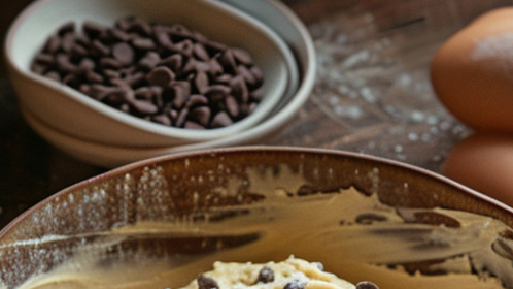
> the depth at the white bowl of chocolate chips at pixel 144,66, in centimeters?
About 91.8 centimeters.
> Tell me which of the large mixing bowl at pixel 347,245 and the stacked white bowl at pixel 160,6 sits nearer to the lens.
The large mixing bowl is nearer the lens.
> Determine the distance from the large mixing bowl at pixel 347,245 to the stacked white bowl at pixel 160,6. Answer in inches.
roughly 9.8 inches
